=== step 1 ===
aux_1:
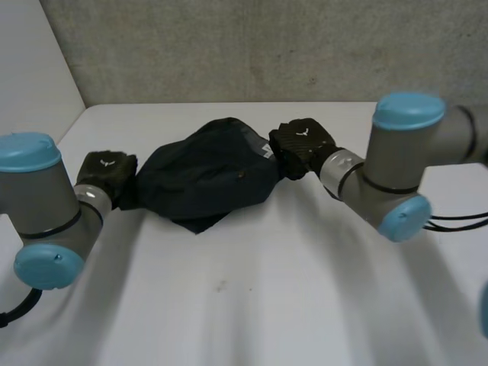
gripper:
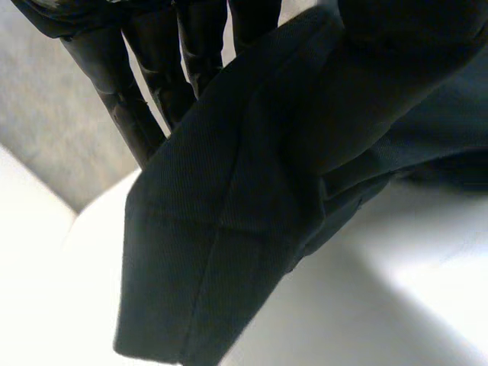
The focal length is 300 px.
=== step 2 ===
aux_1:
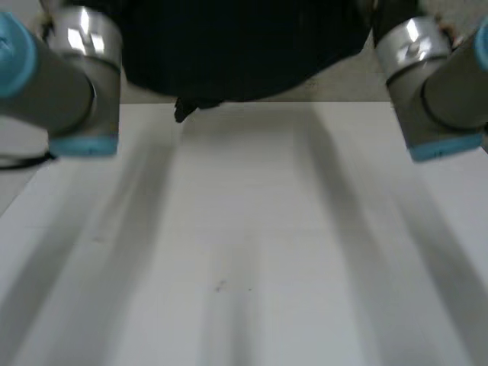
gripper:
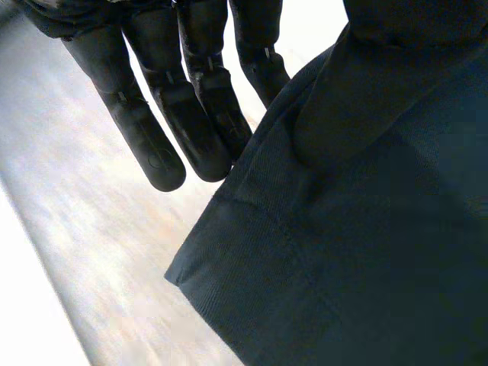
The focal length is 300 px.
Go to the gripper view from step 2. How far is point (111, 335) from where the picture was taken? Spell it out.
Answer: Fifty-seven centimetres
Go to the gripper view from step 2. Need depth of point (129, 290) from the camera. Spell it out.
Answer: Fifty-nine centimetres
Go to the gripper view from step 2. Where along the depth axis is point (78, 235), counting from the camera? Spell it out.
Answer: Sixty-three centimetres
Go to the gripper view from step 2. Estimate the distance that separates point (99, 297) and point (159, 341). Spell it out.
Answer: Fifteen centimetres
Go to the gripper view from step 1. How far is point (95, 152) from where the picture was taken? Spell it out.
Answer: Sixty centimetres
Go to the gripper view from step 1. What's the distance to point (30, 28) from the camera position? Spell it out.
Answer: Fifty centimetres
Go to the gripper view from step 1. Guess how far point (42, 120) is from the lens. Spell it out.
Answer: Fifty-five centimetres
